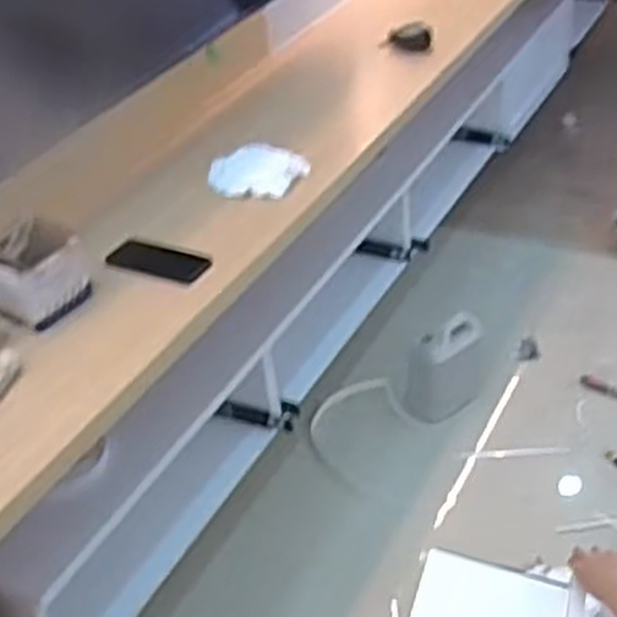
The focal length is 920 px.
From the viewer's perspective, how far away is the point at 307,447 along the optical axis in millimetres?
2096

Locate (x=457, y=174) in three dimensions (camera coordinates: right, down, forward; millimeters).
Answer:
(419, -361, 2641)

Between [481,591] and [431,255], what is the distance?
1099 millimetres

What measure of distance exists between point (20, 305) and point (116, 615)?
0.529 m

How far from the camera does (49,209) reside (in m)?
1.559

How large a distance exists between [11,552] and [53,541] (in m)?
0.063

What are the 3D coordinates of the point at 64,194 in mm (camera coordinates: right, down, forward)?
(-387, -172, 1598)

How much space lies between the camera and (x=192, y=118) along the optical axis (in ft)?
6.073

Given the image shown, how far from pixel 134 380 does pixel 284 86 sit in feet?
2.915

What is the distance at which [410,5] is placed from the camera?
2.310 m

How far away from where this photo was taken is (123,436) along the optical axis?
1.461 m

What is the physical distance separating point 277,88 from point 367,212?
1.005 ft

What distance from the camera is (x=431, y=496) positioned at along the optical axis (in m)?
2.084

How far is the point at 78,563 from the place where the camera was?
4.578ft

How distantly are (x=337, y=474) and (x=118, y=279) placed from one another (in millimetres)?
790

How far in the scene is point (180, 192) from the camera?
5.539 feet

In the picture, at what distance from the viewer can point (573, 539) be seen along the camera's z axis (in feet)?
6.251

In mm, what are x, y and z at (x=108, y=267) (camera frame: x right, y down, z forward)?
(-308, -55, 1523)
